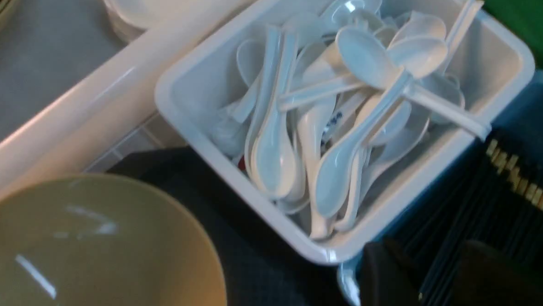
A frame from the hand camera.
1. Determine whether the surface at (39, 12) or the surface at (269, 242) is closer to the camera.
surface at (269, 242)
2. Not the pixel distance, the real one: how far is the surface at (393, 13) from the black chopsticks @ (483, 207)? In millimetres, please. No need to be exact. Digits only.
227
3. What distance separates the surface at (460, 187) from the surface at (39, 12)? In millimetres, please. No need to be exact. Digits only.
511
